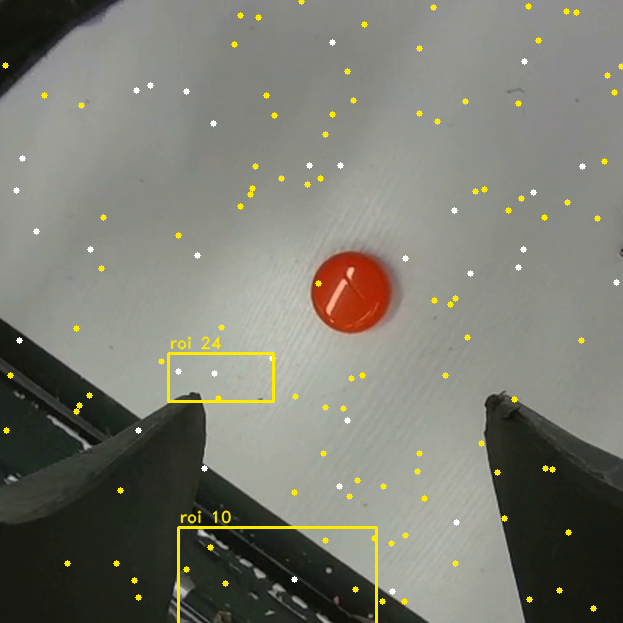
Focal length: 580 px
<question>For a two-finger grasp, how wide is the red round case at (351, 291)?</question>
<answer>Approx. 4.8 cm</answer>
